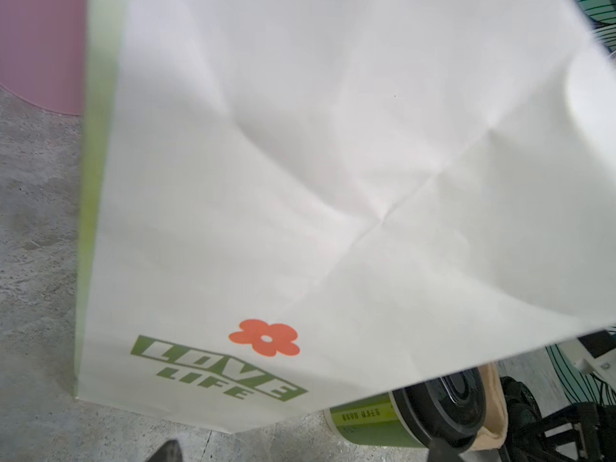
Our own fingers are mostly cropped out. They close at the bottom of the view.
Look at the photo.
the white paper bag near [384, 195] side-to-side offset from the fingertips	right by 1.6 cm
